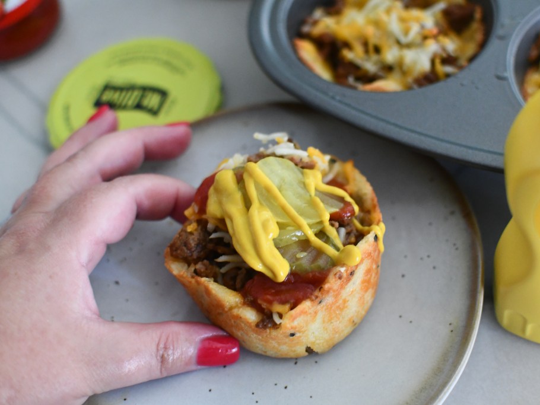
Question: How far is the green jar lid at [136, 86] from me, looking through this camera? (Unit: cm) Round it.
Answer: 35 cm

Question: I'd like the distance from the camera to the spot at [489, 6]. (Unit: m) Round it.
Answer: 0.31 m

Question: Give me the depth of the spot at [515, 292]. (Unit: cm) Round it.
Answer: 24 cm

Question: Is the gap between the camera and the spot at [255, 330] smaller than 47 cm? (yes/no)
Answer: yes

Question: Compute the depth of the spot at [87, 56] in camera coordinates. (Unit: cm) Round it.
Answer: 38 cm

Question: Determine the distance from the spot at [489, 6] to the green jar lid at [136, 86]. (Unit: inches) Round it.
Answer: 6 in

